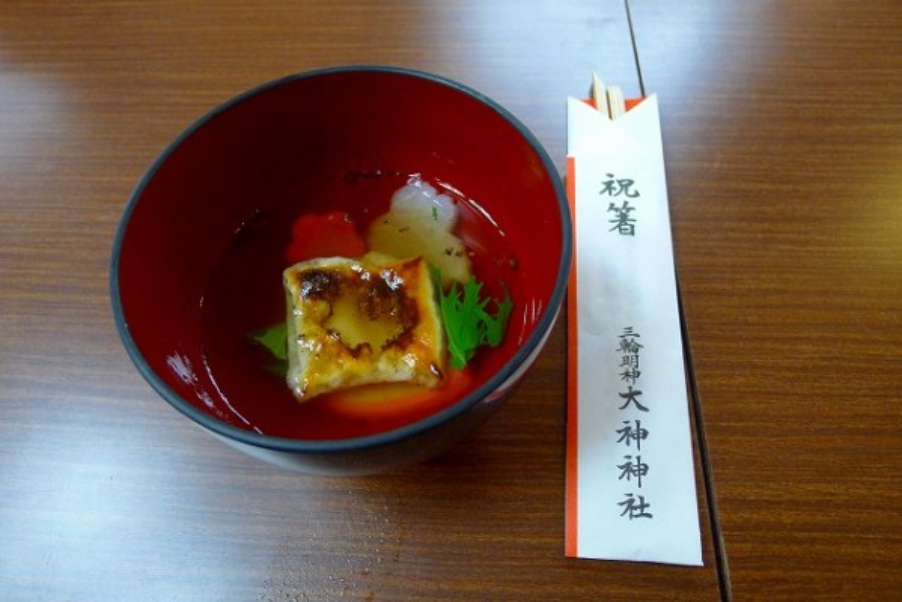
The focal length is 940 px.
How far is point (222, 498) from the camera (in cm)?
27.6
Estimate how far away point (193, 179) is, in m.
0.29
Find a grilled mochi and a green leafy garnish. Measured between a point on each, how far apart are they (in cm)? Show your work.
Grilled mochi: pixel (362, 325), depth ≈ 28.6 cm
Green leafy garnish: pixel (470, 319), depth ≈ 28.9 cm
Offset in the image plane ≈ 3.3 cm
Depth offset = 28.9 − 28.6 = 0.3 cm
Distance = √(offset in the image plane² + depth offset²) = √(3.3² + 0.3²) = 3.3 cm
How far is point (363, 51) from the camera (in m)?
0.37
